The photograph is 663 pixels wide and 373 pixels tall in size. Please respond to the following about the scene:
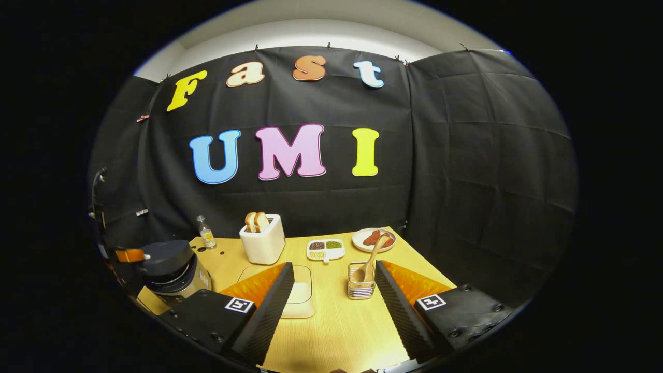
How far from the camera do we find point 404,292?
0.259ft

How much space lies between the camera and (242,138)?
72.1cm

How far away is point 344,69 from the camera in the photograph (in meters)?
0.783

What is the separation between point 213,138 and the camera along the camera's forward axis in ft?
2.194

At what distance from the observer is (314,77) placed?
2.465 ft

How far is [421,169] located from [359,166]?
0.447 meters

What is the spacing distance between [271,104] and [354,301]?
102.1 centimetres

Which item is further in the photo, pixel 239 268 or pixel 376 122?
pixel 376 122

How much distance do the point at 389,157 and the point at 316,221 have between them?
641mm

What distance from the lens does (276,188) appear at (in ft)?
2.755

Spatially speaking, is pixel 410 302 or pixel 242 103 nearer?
pixel 410 302

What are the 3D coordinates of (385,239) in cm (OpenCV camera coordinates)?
(15.5, 16.0, 45.2)

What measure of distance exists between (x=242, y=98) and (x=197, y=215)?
0.781 metres

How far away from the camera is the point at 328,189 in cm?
92.3

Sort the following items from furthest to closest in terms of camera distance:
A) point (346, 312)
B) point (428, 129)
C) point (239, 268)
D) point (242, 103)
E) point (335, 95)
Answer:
point (428, 129) → point (335, 95) → point (242, 103) → point (239, 268) → point (346, 312)

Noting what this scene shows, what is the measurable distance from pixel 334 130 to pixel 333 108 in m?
0.154

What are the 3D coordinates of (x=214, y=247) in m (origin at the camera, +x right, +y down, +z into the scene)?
(-0.580, 0.318, 0.621)

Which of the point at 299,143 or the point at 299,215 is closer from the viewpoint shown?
the point at 299,143

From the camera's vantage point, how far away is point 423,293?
7.2cm

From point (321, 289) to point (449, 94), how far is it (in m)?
1.379

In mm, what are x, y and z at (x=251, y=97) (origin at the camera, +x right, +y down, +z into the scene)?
(-428, -566, 681)

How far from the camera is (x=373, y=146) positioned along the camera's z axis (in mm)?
952

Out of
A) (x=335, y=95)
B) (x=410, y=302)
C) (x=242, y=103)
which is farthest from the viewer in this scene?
(x=335, y=95)
